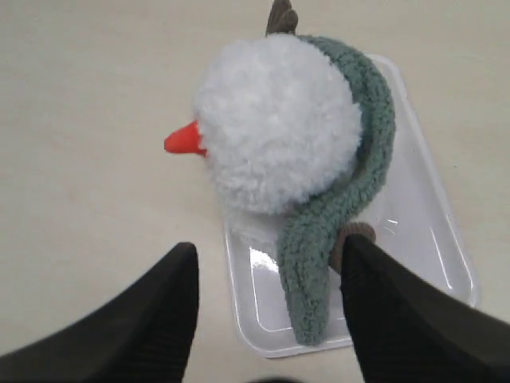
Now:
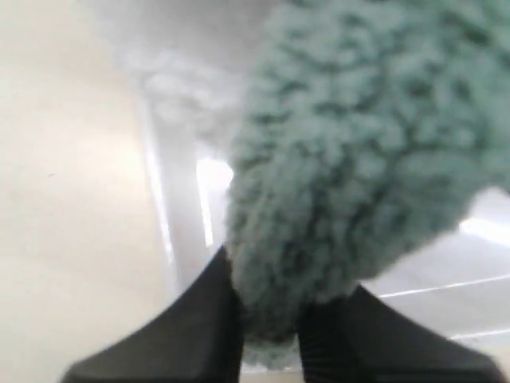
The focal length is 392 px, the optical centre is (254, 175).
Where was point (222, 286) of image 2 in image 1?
on the gripper
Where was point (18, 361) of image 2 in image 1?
hidden
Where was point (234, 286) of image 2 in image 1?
on the gripper
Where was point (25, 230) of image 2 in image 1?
hidden
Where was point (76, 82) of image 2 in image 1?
[194, 211]
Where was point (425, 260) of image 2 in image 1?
hidden
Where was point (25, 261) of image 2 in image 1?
hidden
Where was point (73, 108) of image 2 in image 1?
[192, 224]
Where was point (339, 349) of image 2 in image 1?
on the gripper
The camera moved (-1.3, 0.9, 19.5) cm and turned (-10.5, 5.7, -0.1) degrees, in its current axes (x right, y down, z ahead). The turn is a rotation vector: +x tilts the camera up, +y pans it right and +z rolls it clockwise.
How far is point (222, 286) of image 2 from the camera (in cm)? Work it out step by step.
In image 1: it moves with the camera, so can't triangulate
Depth by eye ~ 8.7 cm
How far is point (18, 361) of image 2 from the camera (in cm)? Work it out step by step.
In image 1: hidden, so can't triangulate
Depth by eye ~ 17.0 cm
